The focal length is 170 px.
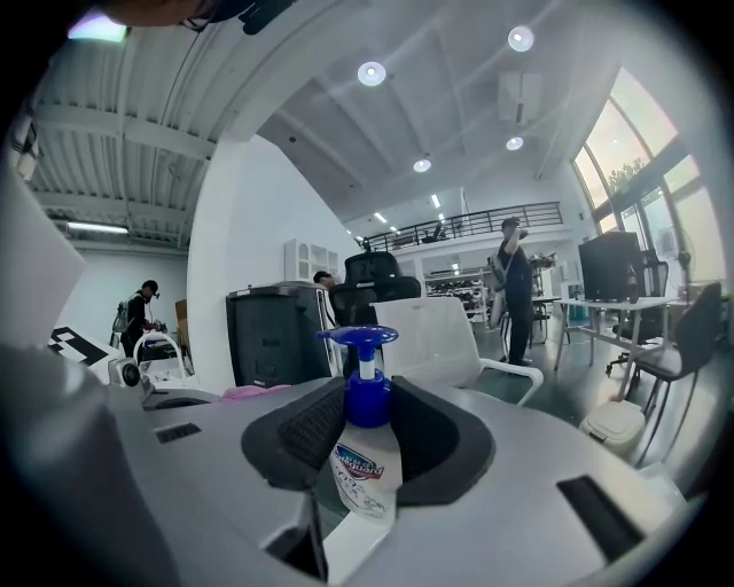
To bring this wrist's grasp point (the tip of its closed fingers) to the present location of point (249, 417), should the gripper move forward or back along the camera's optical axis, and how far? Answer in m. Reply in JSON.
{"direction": "back", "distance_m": 0.055}

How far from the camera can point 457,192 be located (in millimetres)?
5130

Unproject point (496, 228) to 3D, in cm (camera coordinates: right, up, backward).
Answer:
(406.4, 203.0, -458.9)

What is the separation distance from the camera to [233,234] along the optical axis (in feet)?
5.533

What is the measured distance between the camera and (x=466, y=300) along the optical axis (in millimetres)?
5273

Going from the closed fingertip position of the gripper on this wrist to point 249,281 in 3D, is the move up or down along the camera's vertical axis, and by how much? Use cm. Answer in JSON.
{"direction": "up", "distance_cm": 18.9}

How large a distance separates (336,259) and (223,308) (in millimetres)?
2345

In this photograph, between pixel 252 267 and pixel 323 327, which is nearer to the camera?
pixel 323 327

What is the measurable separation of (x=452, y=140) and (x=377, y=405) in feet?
21.820

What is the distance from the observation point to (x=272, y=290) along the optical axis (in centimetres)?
89.3

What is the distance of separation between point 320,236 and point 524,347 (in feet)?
11.388

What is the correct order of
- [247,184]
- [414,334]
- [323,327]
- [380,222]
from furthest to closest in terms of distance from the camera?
1. [380,222]
2. [247,184]
3. [323,327]
4. [414,334]

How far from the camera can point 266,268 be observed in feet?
6.925

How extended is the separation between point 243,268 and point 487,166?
23.193 ft

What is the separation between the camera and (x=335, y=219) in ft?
11.772

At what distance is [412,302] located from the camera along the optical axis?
78.8 cm

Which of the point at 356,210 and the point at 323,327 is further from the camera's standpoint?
the point at 356,210

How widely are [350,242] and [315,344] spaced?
10.773 feet

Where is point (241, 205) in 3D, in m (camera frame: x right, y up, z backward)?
(-1.595, 1.099, -1.774)

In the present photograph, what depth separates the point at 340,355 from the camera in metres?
1.319

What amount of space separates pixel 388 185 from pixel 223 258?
6163 millimetres

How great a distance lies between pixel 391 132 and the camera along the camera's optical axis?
395.1cm

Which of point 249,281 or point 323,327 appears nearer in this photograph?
point 323,327

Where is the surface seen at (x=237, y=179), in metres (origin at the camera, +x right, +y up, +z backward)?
(-1.029, 0.900, -1.040)

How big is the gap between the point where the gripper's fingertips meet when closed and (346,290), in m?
0.831

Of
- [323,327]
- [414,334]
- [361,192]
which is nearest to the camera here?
[414,334]

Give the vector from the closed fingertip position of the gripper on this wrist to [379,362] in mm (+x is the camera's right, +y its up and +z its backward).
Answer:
(67, -319, -774)
